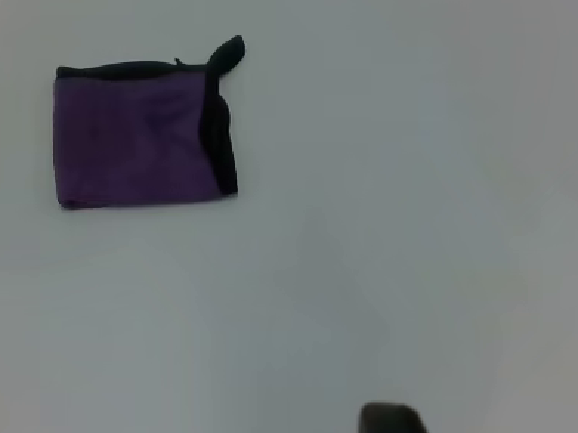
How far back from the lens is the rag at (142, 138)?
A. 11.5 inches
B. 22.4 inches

B. 22.4 inches

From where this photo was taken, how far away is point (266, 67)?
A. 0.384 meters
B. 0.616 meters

B. 0.616 meters

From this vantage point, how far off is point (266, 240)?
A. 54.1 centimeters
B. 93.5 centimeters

A. 54.1 centimeters

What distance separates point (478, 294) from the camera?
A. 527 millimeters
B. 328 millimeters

A. 527 millimeters

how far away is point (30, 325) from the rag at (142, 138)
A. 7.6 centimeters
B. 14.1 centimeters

B. 14.1 centimeters

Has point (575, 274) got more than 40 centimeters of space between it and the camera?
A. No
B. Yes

B. Yes

